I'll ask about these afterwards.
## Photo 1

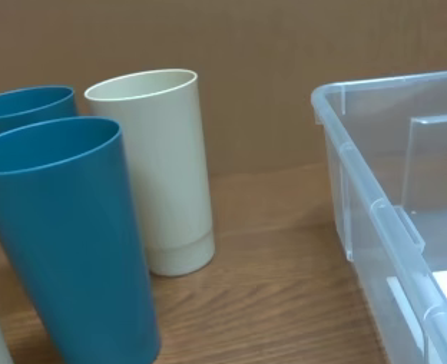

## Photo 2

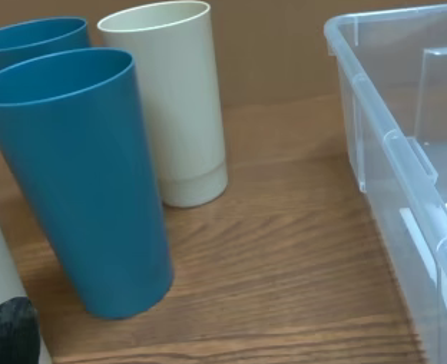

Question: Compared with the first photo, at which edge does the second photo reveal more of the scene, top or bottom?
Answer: Bottom.

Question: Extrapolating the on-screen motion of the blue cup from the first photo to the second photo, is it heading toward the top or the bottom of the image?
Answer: The top.

